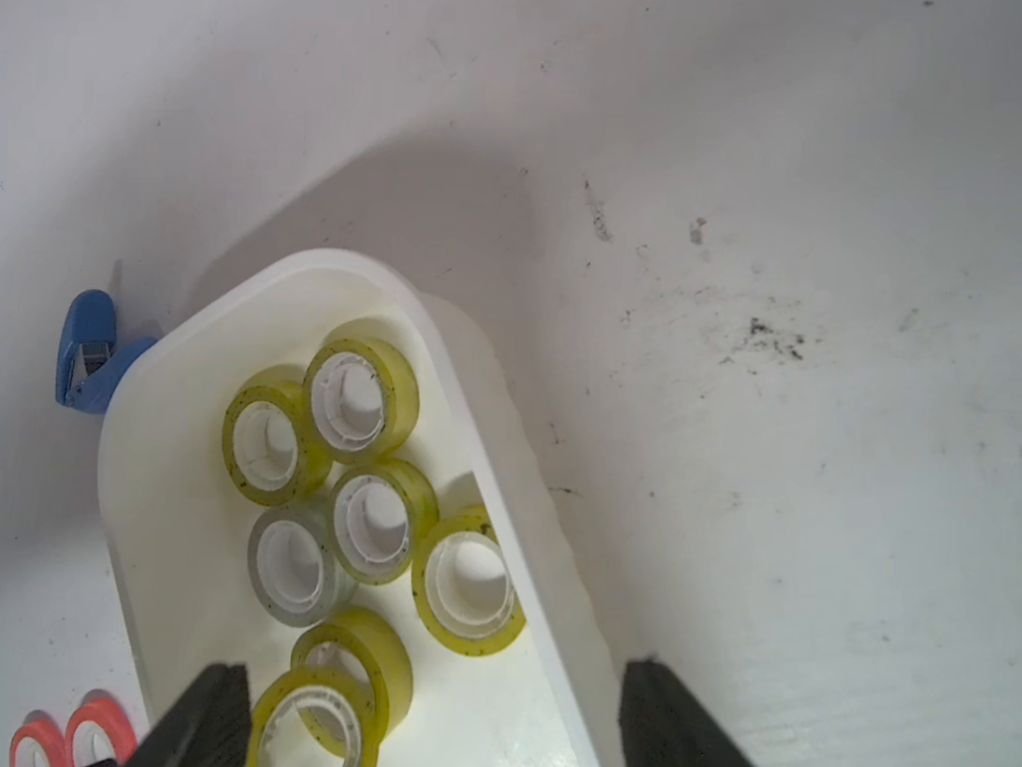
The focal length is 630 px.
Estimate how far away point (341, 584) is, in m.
0.252
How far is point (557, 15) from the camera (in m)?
0.226
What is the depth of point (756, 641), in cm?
19.4
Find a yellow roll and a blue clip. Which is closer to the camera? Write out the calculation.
Yellow roll: pixel (273, 452), depth ≈ 27.6 cm
Blue clip: pixel (93, 367), depth ≈ 33.0 cm
Comparison: 27.6 < 33.0
Closer: yellow roll
